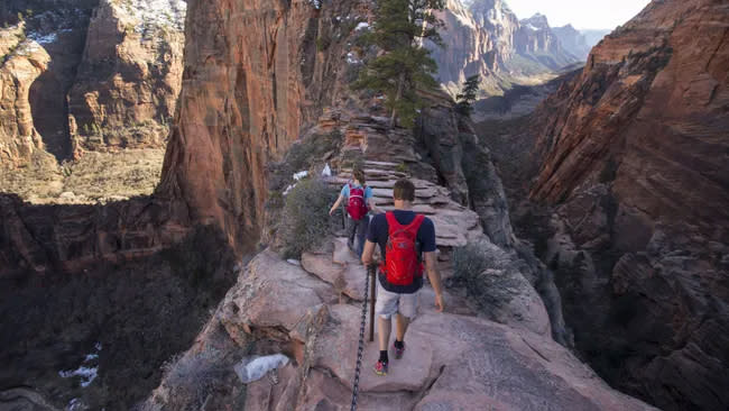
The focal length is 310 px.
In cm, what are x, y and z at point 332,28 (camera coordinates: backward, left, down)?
(-1589, 162, -894)

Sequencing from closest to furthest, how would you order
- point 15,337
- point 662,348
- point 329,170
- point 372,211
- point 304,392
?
point 304,392 → point 372,211 → point 329,170 → point 662,348 → point 15,337

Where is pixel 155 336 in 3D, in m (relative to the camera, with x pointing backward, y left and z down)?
(-23.27, 15.51, 9.69)

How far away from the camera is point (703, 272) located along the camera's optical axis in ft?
47.3

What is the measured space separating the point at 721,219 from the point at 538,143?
21.9 meters

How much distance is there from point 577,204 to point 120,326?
1450 inches

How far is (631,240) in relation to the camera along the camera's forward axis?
1908cm

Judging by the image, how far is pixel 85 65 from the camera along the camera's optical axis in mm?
58719

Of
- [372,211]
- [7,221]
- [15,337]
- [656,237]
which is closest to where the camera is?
[372,211]

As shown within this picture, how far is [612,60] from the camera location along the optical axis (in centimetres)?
2681

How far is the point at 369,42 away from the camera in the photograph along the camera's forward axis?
1096cm

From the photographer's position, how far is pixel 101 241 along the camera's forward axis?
3219 centimetres

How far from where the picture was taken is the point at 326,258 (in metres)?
5.13

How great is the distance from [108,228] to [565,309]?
40739 mm

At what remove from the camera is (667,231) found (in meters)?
16.9

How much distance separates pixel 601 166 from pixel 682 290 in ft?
37.5

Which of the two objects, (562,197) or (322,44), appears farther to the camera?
(562,197)

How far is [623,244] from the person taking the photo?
1956 cm

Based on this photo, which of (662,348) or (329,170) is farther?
(662,348)

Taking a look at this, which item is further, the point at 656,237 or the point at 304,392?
the point at 656,237

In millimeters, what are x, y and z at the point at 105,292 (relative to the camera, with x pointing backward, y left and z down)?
(-29109, 23978, 8062)

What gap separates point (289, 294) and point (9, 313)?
39.8 meters

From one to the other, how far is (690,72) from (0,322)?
175 ft
